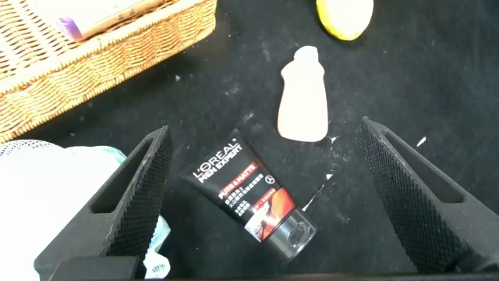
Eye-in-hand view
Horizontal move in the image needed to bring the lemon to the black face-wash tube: left.
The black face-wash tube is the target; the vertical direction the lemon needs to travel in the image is down.
